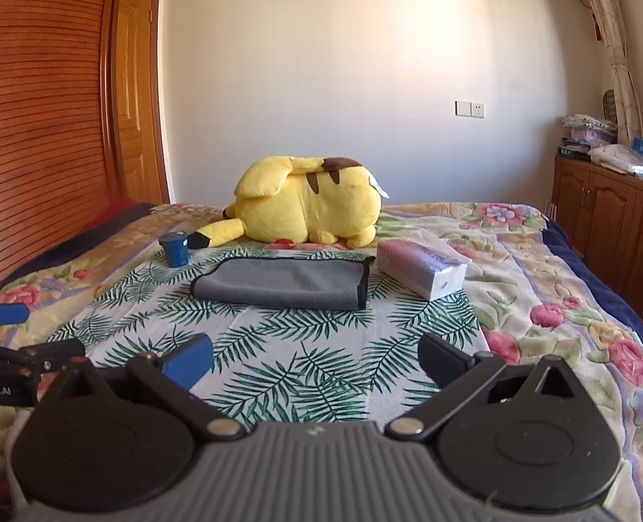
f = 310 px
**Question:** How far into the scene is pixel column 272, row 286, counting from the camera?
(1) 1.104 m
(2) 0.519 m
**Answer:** (2) 0.519 m

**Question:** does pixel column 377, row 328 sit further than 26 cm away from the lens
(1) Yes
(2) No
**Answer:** (1) Yes

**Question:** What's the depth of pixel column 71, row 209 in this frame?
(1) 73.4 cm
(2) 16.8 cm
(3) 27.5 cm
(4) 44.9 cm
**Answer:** (1) 73.4 cm

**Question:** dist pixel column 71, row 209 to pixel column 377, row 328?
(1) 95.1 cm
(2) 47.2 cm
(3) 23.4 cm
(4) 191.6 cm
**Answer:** (1) 95.1 cm

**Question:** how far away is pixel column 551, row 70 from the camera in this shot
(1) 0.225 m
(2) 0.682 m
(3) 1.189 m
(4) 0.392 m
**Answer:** (3) 1.189 m

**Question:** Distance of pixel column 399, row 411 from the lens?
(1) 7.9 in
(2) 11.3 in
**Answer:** (2) 11.3 in

